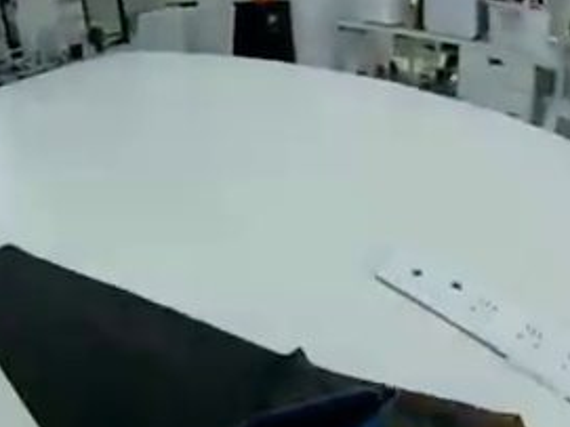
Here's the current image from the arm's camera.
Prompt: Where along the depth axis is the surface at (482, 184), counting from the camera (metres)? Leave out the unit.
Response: 0.492

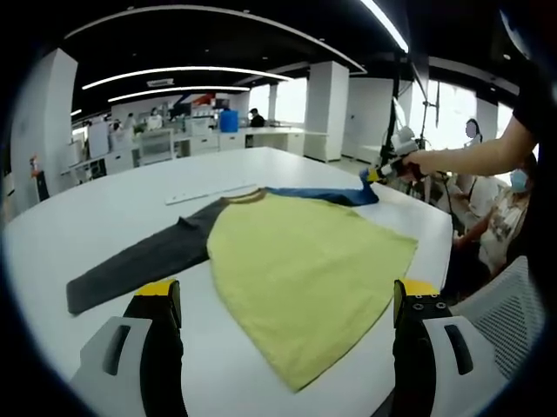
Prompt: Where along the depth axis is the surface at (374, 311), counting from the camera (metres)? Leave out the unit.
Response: 0.197

